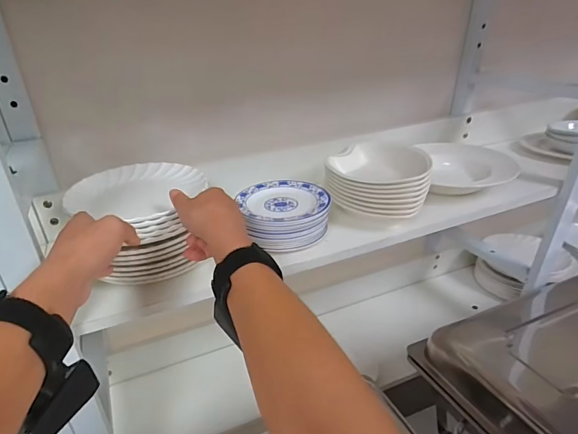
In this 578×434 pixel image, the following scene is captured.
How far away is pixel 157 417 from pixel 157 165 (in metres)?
0.50

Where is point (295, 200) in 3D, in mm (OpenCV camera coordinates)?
(8, -25, 619)

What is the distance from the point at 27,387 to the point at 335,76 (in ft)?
2.71

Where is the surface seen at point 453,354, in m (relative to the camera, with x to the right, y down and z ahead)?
(0.282, 0.239, 0.679)

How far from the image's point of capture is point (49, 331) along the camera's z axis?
0.25 metres

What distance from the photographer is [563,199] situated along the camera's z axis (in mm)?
771

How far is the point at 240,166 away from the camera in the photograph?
83.9 centimetres

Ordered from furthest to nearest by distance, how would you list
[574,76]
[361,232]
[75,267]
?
[574,76]
[361,232]
[75,267]

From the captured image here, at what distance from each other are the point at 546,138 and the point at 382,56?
1.480 ft

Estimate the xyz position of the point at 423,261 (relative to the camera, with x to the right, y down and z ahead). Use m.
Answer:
(0.383, 0.131, 1.140)

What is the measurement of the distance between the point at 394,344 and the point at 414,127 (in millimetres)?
589

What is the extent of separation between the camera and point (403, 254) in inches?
44.89

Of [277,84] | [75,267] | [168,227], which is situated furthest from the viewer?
[277,84]

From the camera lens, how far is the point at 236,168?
32.66 inches

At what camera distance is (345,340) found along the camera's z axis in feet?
3.72

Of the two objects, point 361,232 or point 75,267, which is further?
point 361,232

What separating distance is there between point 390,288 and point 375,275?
58mm

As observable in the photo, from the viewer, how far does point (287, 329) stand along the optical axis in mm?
262

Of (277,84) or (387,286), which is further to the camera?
(387,286)

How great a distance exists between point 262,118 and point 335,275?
0.52 metres

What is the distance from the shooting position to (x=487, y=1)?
0.86m

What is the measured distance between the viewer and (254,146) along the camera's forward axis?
2.959 feet

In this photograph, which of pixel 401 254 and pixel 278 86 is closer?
pixel 278 86
